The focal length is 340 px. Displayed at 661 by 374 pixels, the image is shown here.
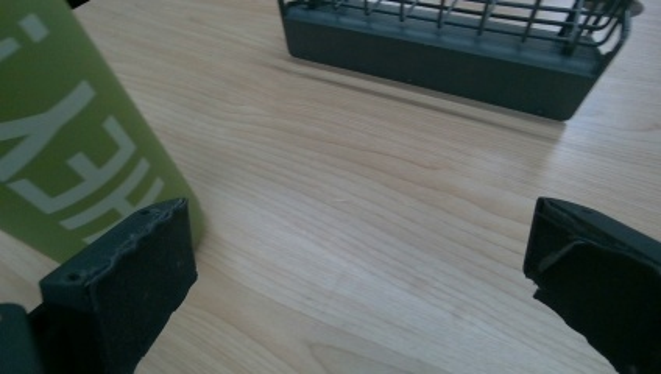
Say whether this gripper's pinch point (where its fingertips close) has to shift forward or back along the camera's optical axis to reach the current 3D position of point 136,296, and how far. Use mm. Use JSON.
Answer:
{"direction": "back", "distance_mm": 48}

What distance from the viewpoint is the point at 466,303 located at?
16.5 centimetres

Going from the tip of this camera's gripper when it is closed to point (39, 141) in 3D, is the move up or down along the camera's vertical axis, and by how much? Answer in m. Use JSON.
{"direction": "up", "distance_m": 0.023}

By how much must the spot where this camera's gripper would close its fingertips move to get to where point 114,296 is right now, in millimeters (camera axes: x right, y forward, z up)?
(-47, -53, -11)

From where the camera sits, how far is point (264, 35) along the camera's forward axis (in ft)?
1.11

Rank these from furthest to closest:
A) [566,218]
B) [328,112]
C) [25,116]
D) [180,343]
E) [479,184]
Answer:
[328,112] → [479,184] → [180,343] → [25,116] → [566,218]

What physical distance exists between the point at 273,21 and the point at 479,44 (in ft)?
0.72

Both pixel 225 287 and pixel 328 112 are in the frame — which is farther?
pixel 328 112

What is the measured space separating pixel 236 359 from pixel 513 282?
0.14m

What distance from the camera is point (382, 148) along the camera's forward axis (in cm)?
23.1

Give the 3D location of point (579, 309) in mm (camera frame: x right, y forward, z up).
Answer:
(54, 72, -26)

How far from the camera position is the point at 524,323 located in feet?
0.52

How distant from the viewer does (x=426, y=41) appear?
24.0 cm

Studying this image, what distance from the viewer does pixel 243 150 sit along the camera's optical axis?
0.24m

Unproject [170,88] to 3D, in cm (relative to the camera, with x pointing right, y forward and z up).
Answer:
(-14.1, 30.0, 8.9)

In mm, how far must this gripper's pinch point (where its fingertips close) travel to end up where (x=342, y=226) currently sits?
87

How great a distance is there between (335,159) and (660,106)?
22.3 cm

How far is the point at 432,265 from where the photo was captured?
7.02 inches

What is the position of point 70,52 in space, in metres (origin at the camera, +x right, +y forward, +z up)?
(-0.083, 0.108, 0.044)

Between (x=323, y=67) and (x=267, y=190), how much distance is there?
0.443ft

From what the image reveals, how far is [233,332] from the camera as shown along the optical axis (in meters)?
0.17

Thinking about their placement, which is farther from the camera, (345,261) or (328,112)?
(328,112)

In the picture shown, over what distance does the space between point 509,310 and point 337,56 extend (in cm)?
22.3

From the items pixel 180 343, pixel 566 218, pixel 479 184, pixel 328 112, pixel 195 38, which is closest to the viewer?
pixel 566 218

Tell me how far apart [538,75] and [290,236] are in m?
0.19

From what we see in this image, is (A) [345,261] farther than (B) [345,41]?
No

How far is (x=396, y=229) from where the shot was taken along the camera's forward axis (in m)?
0.19
